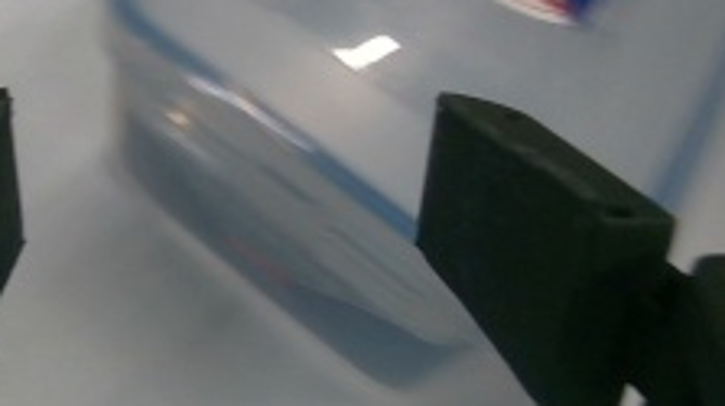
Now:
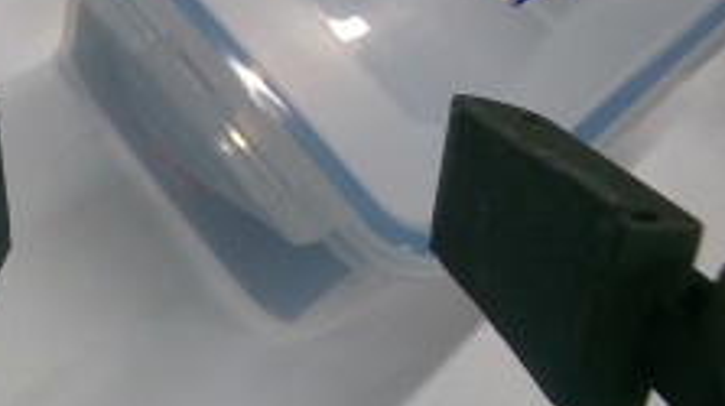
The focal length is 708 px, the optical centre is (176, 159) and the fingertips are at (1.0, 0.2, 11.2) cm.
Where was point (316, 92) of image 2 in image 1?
[354, 137]
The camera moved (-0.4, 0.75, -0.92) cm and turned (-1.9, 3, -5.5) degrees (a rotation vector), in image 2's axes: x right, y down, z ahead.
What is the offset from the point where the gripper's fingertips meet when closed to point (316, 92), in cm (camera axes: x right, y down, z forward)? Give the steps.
Same point in image 1: (354, 137)
Lens distortion: small
With the camera's turn undone = (354, 137) rotated by (1.9, -3, 5.5) degrees = (318, 129)
Parallax in y = 129 - 92 = 37 px
Pixels from centre = 129 - 159 = -30 px
Depth = (focal length * move down - pixels from centre * move ahead) / parallax = (708 * 0.75 - (-30) * (-0.92)) / 37 = (531 - 27.6) / 37 = 503.4 / 37 = 13.6 cm
Right of the camera = (x - centre x) * depth / focal length = (316 - 176) * 13.6 / 708 = 2.7 cm
Down from the camera = (y - centre y) * depth / focal length = (92 - 159) * 13.6 / 708 = -1.3 cm
From the fingertips = (right, down, depth) - fingertips = (2.7, -1.3, 13.6) - (1.0, 0.2, 11.2) = (1.7, -1.5, 2.4) cm
Is that point where the fingertips would close? no
